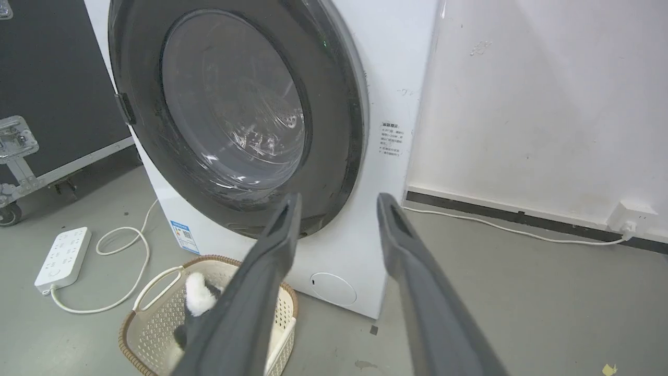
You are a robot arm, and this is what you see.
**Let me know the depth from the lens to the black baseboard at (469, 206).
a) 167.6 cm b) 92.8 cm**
b

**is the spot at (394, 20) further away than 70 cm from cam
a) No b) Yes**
a

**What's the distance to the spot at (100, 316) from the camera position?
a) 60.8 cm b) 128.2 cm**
a

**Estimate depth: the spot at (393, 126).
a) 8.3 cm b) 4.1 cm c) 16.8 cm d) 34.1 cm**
d

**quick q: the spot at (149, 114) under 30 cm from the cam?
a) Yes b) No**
b

